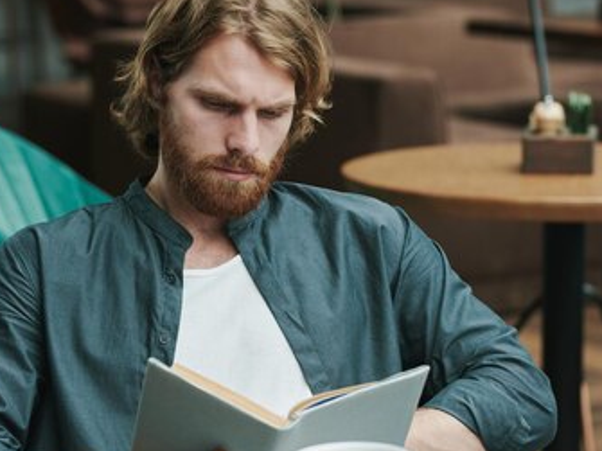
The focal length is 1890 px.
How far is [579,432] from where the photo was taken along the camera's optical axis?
132 inches

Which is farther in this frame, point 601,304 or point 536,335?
point 536,335

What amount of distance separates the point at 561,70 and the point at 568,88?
506 millimetres

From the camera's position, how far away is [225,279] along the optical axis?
80.9 inches

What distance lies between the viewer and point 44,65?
1196 cm

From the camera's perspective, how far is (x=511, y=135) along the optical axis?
584cm

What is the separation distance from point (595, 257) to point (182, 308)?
3826mm

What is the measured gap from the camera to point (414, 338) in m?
2.12

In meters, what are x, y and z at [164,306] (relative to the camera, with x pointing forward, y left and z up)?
(2.01, 0.14, -0.09)

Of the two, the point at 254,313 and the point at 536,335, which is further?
the point at 536,335

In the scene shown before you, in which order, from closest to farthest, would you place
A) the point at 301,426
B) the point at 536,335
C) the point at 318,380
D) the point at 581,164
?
the point at 301,426
the point at 318,380
the point at 581,164
the point at 536,335

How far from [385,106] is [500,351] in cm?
300

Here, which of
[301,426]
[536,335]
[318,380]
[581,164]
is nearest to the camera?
[301,426]

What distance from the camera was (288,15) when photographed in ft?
6.66

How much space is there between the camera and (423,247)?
7.02 ft

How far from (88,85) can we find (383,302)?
4.95 meters

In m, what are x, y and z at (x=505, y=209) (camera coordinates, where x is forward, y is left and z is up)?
(3.11, -0.34, 0.03)

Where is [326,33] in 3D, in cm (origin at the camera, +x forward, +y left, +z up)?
(221, -3, 22)

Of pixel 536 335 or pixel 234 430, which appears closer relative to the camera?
pixel 234 430

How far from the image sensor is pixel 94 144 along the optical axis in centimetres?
620

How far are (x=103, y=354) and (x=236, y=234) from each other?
0.67 ft

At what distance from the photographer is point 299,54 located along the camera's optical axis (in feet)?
6.65

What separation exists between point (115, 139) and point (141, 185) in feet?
12.9
